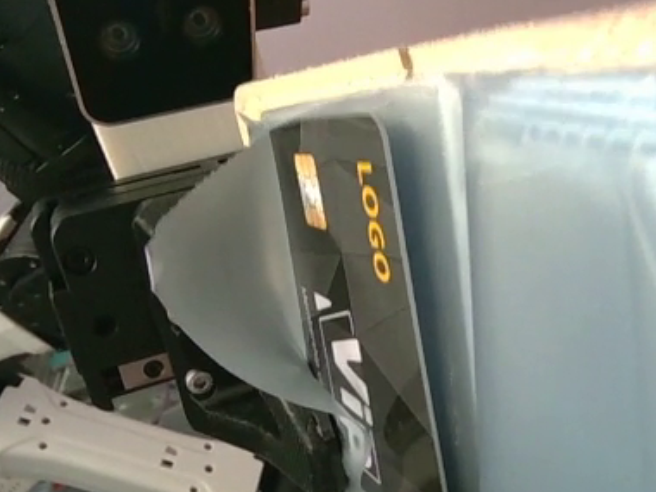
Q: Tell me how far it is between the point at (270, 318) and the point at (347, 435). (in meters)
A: It's about 0.03 meters.
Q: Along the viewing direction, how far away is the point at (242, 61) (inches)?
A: Around 6 inches.
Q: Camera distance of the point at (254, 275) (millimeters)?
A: I'd say 126 millimeters.
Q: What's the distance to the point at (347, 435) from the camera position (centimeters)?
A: That's 11 centimeters.
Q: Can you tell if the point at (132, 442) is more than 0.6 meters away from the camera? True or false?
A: false
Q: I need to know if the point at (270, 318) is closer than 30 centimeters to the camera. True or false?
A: true
